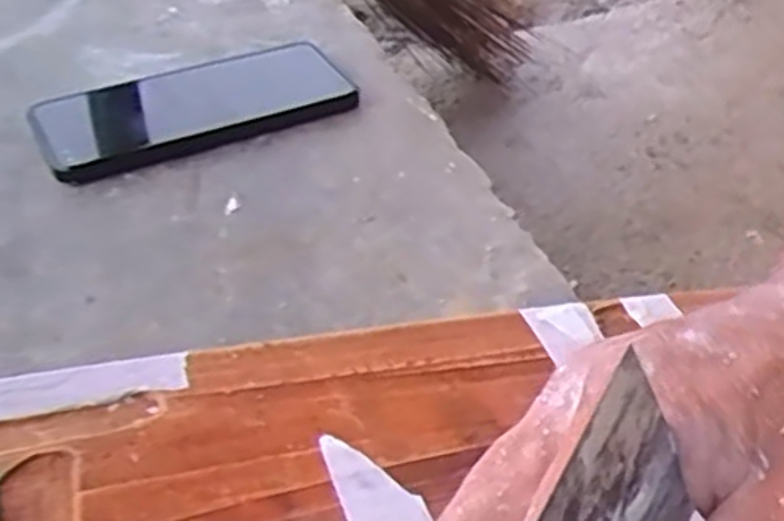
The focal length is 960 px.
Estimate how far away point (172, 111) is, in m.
0.551
